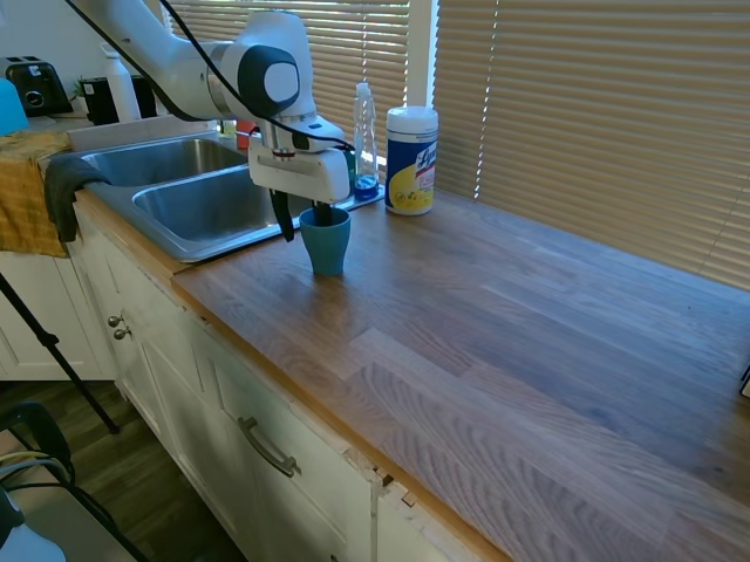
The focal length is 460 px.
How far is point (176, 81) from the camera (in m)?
0.581
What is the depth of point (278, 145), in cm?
67.4
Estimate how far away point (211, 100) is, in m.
0.576
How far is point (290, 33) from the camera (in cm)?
60.7
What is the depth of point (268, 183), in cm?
76.3
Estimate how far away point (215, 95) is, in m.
0.568
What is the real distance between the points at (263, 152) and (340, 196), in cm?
16.2
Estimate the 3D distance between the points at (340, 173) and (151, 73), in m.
0.266
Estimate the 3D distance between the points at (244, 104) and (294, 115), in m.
0.109
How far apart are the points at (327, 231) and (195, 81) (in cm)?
28.4
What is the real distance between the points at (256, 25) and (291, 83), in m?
0.081
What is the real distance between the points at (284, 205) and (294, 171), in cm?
9.2
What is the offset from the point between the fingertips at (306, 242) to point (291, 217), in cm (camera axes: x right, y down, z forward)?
-2.8, -4.6, 1.0
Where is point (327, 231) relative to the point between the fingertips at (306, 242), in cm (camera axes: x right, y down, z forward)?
4.1, -1.5, -4.5
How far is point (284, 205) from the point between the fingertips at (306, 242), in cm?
7.3
